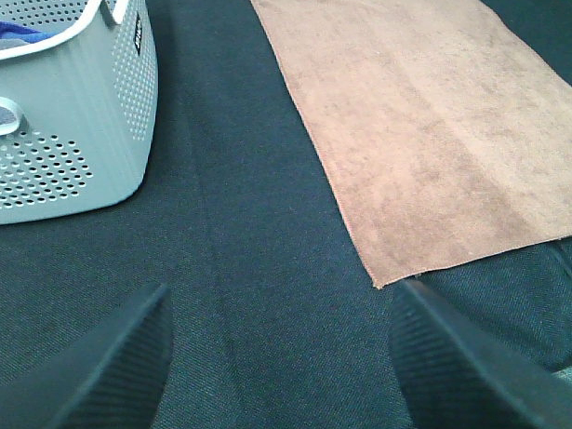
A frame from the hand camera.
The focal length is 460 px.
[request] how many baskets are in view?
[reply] There is one basket, partly cut off at the left edge.
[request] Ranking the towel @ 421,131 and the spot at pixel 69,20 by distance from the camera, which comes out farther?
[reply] The spot at pixel 69,20.
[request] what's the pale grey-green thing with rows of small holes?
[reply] It's a plastic basket, like a laundry or storage basket.
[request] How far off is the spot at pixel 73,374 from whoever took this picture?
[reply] 3.0in.
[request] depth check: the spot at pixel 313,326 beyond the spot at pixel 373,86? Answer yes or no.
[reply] No.
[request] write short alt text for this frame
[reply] A tan cloth lies flat on a dark fabric surface, with a perforated plastic basket at the upper left.
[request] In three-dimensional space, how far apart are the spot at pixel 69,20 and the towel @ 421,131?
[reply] 19.2in.
